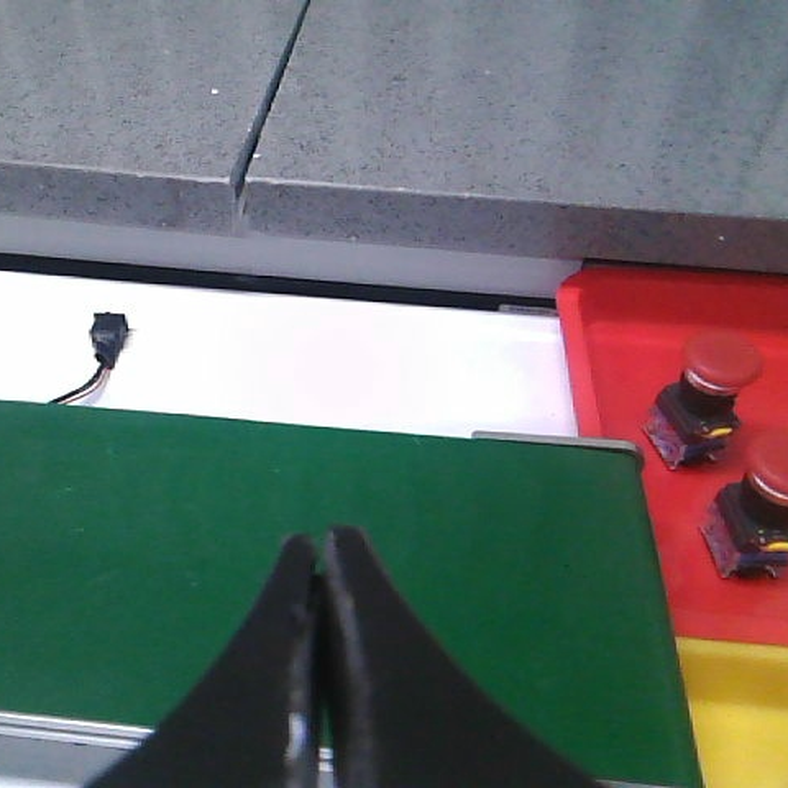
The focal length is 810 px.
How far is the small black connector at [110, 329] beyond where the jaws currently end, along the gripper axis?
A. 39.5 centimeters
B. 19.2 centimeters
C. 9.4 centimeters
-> A.
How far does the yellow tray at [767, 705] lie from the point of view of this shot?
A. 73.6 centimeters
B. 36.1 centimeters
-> B.
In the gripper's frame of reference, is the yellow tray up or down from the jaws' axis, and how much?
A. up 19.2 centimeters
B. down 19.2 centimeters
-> B.
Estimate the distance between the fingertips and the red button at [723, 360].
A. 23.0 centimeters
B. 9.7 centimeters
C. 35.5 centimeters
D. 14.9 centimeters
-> C.
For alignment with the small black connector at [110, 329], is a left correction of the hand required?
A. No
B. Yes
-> B.
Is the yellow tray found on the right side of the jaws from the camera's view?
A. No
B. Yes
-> B.
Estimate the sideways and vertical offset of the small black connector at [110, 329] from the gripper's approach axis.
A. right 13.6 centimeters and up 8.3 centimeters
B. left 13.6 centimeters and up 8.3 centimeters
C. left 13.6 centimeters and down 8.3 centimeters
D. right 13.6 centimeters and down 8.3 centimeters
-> C.
